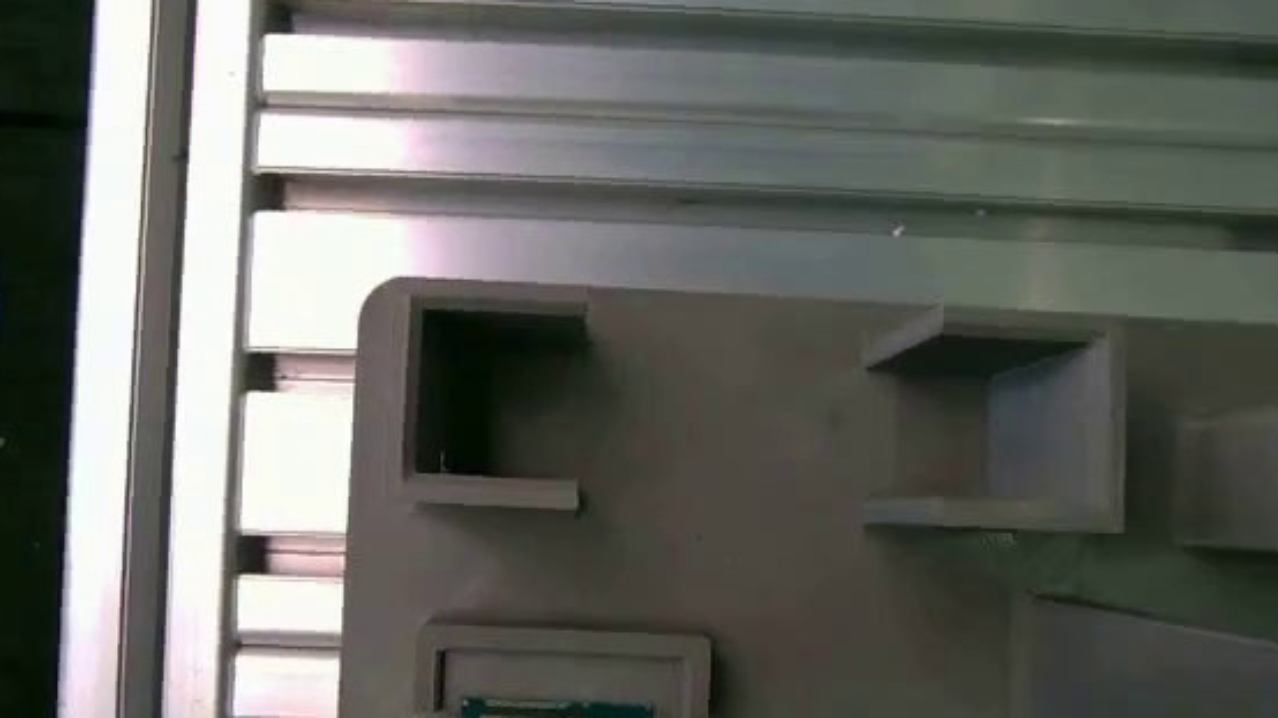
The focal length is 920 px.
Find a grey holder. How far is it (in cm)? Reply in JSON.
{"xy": [1006, 400], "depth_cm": 18.7}
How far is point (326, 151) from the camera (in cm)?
20.1
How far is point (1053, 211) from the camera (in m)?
0.204
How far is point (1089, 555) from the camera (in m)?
0.194
